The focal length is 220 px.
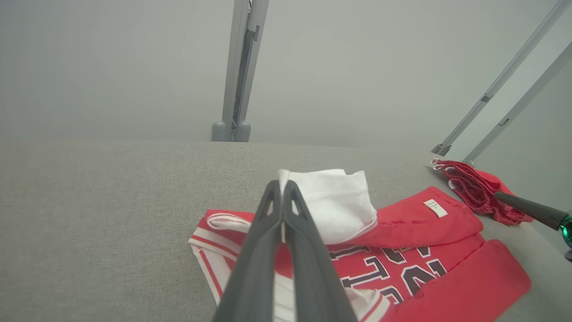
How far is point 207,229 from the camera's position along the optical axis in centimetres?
22.9

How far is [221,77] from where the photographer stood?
0.551 meters

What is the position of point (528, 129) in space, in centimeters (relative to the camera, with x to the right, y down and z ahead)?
(87.2, -15.0, 74.7)

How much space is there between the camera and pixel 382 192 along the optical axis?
36.3 cm

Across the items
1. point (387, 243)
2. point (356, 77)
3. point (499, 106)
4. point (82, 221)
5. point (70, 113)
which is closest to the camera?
point (82, 221)

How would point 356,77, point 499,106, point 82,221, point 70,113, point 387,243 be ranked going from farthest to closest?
point 499,106, point 356,77, point 70,113, point 387,243, point 82,221

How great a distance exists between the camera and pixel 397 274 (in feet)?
0.795

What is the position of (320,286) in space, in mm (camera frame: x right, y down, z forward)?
(9, 31, 58)

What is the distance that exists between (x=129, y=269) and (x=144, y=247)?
0.022m

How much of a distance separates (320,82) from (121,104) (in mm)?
526

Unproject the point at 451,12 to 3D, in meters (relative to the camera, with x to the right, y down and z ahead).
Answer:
(0.477, -0.459, 0.607)

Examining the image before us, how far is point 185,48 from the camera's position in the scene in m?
0.483

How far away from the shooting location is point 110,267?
18.0 centimetres

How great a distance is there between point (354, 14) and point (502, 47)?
0.633 meters

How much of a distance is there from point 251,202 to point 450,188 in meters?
0.419

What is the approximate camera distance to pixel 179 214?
237 millimetres

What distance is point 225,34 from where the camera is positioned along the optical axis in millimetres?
489

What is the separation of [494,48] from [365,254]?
3.156 ft

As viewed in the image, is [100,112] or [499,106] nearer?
[100,112]

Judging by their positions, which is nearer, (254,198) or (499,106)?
(254,198)

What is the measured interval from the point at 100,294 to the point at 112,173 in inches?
5.88

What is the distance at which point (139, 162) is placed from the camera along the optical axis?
0.939 ft

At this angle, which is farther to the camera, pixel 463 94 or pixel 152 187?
pixel 463 94
